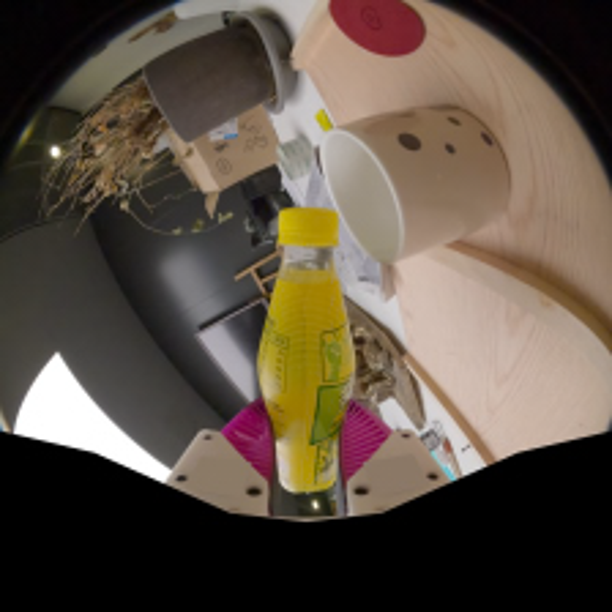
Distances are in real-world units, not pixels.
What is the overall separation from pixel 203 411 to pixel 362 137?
329.2 centimetres

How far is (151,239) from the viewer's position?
2.078 m

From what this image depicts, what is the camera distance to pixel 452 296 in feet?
0.717

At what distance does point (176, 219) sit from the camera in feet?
6.805

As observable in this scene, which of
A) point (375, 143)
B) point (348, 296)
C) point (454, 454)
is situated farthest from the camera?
point (348, 296)

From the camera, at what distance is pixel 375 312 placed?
22.42 inches

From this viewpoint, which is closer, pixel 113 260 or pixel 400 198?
pixel 400 198

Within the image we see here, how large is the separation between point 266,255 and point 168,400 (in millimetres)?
1930

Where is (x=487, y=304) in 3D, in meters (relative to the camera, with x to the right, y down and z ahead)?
(0.158, 0.000, 0.164)

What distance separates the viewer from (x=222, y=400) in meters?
2.921

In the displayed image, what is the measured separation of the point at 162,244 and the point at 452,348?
2.619 metres

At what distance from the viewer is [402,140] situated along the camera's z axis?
0.077m

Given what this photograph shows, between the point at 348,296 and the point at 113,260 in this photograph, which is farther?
the point at 113,260

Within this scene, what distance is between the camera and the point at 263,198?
2.051 meters

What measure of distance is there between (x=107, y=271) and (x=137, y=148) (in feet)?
8.506

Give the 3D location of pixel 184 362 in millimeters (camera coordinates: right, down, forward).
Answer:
(-1507, 703, 2622)

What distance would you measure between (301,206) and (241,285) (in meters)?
1.829

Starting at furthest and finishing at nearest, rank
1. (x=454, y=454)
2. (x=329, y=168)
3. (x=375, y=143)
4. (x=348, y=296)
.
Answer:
1. (x=348, y=296)
2. (x=454, y=454)
3. (x=329, y=168)
4. (x=375, y=143)

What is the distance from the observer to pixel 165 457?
160.8 cm

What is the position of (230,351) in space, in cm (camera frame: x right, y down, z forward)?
(-86.6, 52.6, 261.3)

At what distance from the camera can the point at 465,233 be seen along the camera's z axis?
0.111 meters

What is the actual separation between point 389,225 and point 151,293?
2.777m

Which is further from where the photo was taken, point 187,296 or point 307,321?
point 187,296
